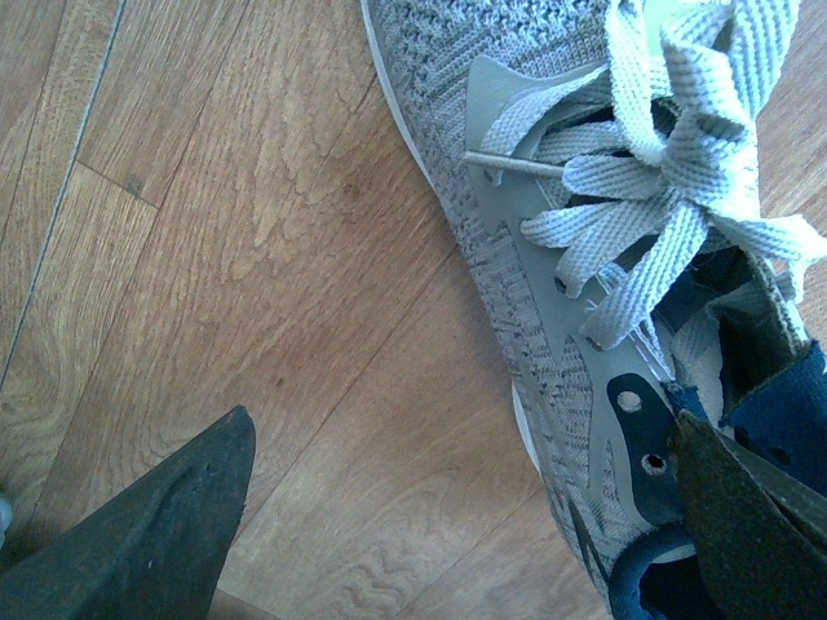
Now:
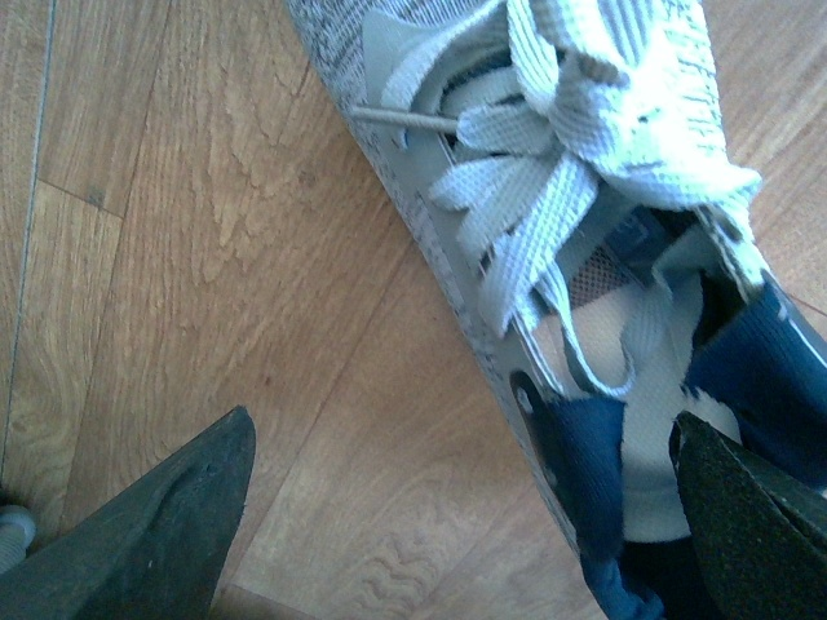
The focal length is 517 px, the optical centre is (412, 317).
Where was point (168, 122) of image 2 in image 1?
[222, 121]
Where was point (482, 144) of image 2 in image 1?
[584, 189]
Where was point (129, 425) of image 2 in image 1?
[128, 414]
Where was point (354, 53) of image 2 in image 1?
[457, 91]
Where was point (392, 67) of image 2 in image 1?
[499, 111]
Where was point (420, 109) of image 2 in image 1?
[521, 152]
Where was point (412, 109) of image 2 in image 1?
[515, 152]
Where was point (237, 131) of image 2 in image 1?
[289, 138]
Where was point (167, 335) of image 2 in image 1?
[184, 327]
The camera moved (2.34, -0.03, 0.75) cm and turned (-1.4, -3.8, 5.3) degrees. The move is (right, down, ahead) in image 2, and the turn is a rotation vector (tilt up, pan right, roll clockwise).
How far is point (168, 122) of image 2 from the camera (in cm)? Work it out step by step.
Match in image 1: (222, 121)
Lens distortion: small
With the camera's turn undone = (222, 121) rotated by (1.4, 3.8, -5.3) degrees = (241, 128)
Parallax in x = 241 - 168 = 73 px
Pixels from centre = 241 - 412 = -171 px
Depth = (focal length * move right - pixels from centre * move ahead) / parallax = (517 * 2.34 - (-171) * 0.75) / 73 = (1209.78 - (-128.25)) / 73 = 1338.03 / 73 = 18.3 cm
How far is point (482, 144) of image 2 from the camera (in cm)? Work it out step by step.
Match in image 1: (584, 189)
Lens distortion: small
With the camera's turn undone = (584, 189) rotated by (1.4, 3.8, -5.3) degrees = (611, 155)
Parallax in x = 611 - 482 = 129 px
Pixels from centre = 611 - 412 = 199 px
Depth = (focal length * move right - pixels from centre * move ahead) / parallax = (517 * 2.34 - 199 * 0.75) / 129 = (1209.78 - 149.25) / 129 = 1060.53 / 129 = 8.2 cm
